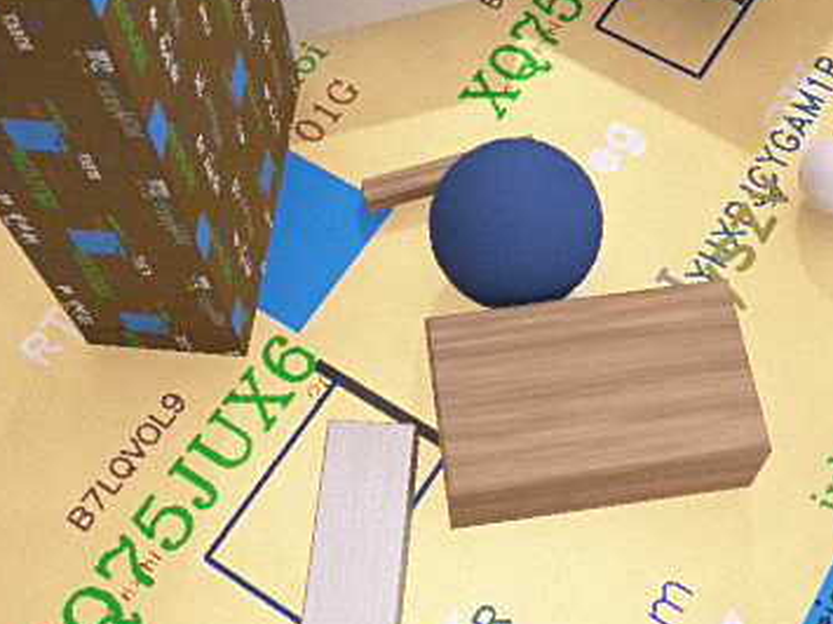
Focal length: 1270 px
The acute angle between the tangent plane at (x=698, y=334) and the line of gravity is 90°.
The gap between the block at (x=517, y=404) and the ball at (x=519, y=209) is 0.004 m.
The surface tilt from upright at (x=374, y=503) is 90°.
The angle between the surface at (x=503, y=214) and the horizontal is 24°.
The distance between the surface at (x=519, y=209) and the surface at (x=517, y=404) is 0.058 m.
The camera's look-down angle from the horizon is 65°.
